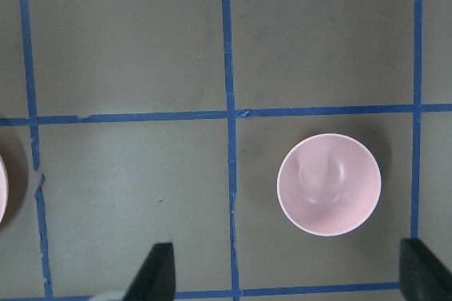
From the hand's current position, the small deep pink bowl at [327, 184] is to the right.
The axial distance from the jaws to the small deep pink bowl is 12.2 in.
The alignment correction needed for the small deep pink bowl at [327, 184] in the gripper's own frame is 3.0 in right and 2.4 in down.
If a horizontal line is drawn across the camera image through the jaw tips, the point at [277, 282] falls below it.
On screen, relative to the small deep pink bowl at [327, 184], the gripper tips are lower.
